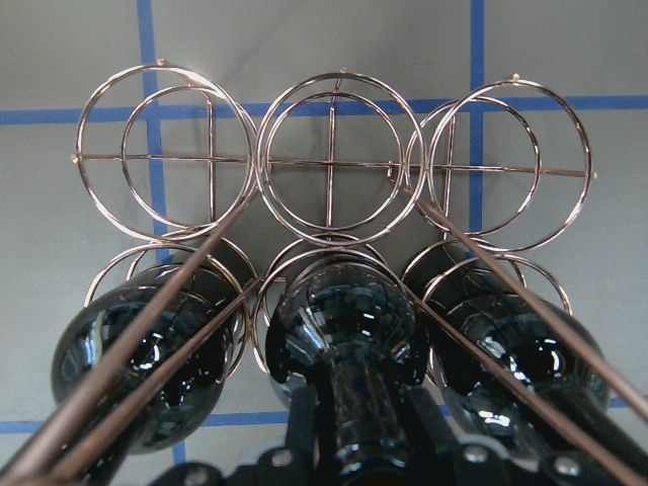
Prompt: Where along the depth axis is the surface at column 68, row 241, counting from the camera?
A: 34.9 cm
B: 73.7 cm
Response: A

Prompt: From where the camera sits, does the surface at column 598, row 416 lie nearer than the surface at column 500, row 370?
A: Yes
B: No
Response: A

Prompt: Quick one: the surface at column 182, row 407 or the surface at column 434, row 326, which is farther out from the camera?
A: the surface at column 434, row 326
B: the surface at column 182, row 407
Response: A

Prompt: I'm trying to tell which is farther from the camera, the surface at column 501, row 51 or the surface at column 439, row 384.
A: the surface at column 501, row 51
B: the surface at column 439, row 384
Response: A

